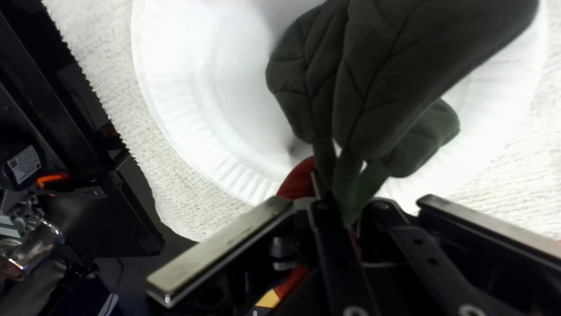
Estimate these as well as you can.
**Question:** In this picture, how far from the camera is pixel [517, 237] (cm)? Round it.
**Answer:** Around 11 cm.

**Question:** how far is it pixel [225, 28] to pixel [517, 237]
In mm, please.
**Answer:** Around 173 mm.

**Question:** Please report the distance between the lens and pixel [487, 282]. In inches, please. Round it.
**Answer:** Around 4 in.

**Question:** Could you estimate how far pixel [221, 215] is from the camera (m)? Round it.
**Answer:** Around 0.29 m.

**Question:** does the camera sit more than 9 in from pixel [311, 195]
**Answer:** No.

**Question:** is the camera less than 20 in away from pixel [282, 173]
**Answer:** Yes.

